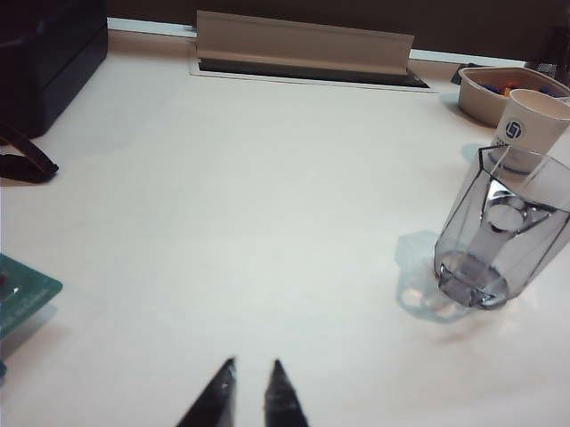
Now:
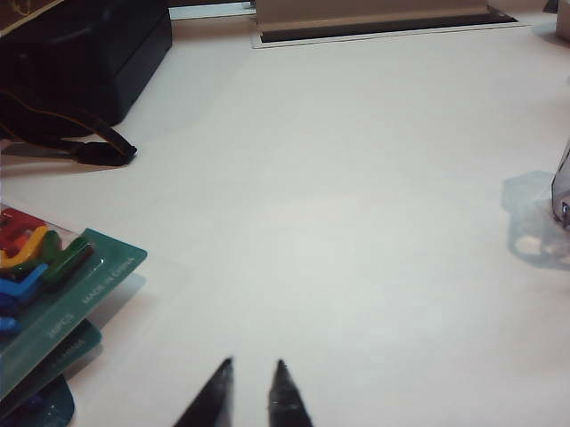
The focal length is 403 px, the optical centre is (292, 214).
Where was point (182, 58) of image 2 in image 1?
[115, 73]
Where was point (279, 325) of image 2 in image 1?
[189, 362]
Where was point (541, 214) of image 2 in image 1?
[425, 270]
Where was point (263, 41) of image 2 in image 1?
[200, 68]
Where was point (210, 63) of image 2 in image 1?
[145, 83]
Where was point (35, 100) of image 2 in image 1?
out of view
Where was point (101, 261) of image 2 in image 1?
[14, 290]
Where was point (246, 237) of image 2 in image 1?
[165, 272]
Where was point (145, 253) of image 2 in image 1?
[60, 284]
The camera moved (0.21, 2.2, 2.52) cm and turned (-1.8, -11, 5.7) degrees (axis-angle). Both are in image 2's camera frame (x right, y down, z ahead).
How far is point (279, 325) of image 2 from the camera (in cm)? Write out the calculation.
Match in image 1: (189, 362)
Lens distortion: small
Without the rotation = (189, 362) rotated by (1.8, 11, -5.7) degrees = (283, 349)
Disparity in y = 349 - 325 = 24 px
Pixels from centre = 349 - 214 = 135 px
Depth = (focal length * move down - pixels from centre * move ahead) / disparity = (403 * 2.2 - 135 * 2.52) / 24 = (886.6 - 340.2) / 24 = 546.4 / 24 = 22.8 cm
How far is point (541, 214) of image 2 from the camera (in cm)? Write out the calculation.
Match in image 1: (425, 270)
Lens distortion: small
Without the rotation = (425, 270) rotated by (1.8, 11, -5.7) degrees = (522, 243)
Disparity in y = 243 - 214 = 29 px
Pixels from centre = 243 - 214 = 29 px
Depth = (focal length * move down - pixels from centre * move ahead) / disparity = (403 * 2.2 - 29 * 2.52) / 29 = (886.6 - 73.08) / 29 = 813.52 / 29 = 28.1 cm
